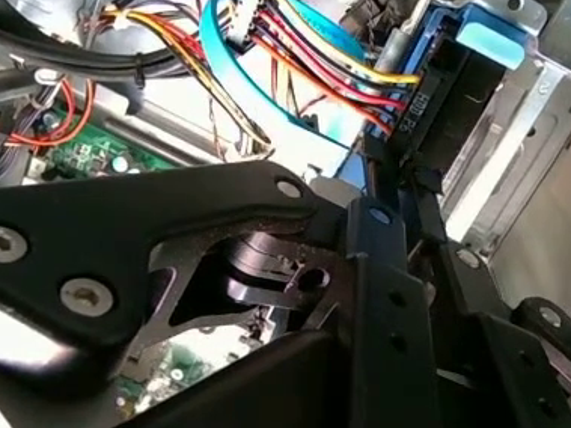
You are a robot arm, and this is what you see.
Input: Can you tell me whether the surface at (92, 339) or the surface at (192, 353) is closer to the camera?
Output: The surface at (92, 339)
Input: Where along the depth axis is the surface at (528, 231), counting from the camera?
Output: 0.285 meters
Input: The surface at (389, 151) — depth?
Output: 0.156 meters
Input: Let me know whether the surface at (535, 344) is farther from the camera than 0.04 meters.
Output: Yep
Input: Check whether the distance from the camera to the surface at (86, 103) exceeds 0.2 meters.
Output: Yep
